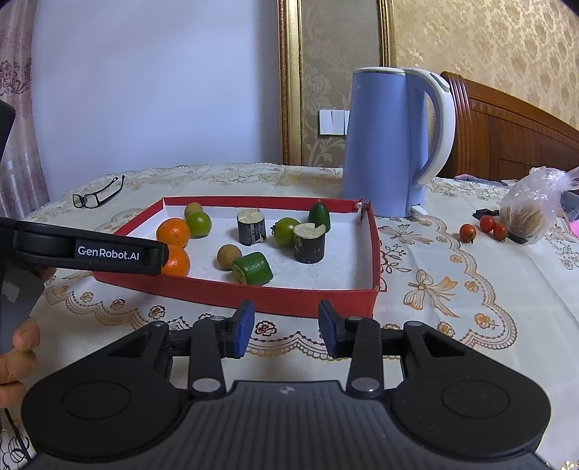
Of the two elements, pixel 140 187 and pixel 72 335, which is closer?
pixel 72 335

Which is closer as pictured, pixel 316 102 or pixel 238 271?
pixel 238 271

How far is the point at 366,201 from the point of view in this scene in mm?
405

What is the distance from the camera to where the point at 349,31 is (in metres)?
0.70

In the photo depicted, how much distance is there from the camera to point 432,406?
0.04 metres

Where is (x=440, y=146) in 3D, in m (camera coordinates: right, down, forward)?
(0.202, -0.125, 0.299)

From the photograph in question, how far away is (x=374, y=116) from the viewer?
1.135 feet

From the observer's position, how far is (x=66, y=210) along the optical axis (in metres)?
0.50

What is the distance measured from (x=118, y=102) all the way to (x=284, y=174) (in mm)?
843

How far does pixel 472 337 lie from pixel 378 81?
0.34 m

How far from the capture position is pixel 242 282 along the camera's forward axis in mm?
249

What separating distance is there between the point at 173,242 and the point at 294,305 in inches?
6.88

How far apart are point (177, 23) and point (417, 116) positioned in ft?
3.20

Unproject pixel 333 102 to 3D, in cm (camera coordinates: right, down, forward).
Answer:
(16.1, -47.3, 82.5)

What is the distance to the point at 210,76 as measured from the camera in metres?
0.84

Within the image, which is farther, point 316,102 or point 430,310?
point 316,102

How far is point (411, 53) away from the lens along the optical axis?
0.76m
